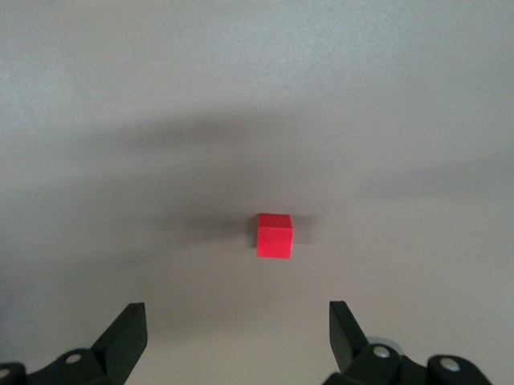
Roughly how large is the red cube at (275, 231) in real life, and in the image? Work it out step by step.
True size ≈ 4.7 cm
Endpoints: (274, 258), (276, 214)
Apparent size = √((276 − 274)² + (258 − 214)²) = 44 px
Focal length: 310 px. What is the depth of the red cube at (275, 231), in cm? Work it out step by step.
Depth = focal length × true size / apparent size = 310 × 4.7 / 44 = 33.1 cm
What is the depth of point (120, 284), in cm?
37.3
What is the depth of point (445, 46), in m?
0.284
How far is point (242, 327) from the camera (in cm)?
39.6
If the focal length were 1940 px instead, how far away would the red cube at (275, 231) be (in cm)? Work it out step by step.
Depth = focal length × true size / apparent size = 1940 × 4.7 / 44 = 207.2 cm
